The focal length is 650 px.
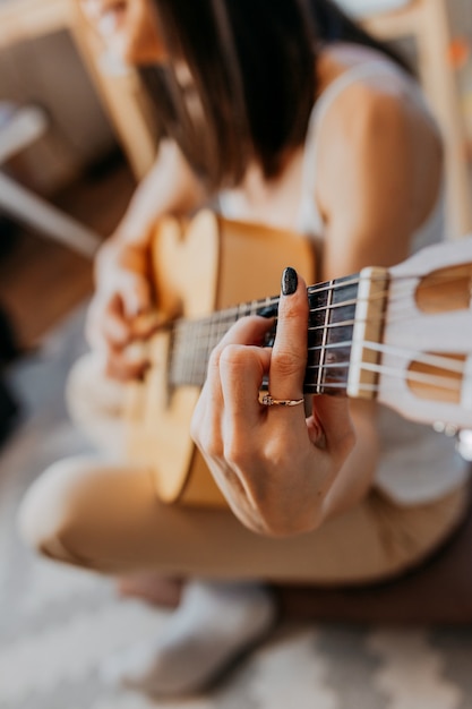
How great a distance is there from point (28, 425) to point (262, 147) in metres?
0.99

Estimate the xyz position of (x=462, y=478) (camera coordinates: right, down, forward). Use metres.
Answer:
(0.26, 0.14, 0.75)

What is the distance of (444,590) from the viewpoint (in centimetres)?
75

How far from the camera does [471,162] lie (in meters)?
1.43

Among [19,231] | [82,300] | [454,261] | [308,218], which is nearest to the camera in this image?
[454,261]

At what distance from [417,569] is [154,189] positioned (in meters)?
0.66

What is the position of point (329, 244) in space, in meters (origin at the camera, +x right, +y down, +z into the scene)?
(0.08, -0.09, 0.56)

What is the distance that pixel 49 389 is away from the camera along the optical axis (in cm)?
154

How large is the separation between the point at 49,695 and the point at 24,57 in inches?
68.9

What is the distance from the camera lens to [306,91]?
0.63m

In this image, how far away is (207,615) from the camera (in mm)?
849

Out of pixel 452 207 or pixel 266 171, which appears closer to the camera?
pixel 266 171

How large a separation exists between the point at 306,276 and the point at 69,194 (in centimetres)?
179

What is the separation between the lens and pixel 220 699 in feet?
2.70

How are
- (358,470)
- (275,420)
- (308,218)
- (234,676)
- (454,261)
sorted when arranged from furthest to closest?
(234,676) → (308,218) → (358,470) → (275,420) → (454,261)

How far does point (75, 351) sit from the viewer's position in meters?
1.60

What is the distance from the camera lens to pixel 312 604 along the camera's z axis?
0.83 meters

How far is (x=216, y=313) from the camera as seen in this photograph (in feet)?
1.79

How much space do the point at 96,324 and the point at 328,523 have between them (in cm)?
43

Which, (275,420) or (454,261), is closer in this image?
(454,261)

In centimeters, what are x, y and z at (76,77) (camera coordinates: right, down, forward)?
(-48, -84, 196)

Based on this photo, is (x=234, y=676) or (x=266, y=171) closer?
(x=266, y=171)

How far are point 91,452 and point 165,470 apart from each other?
0.67 m
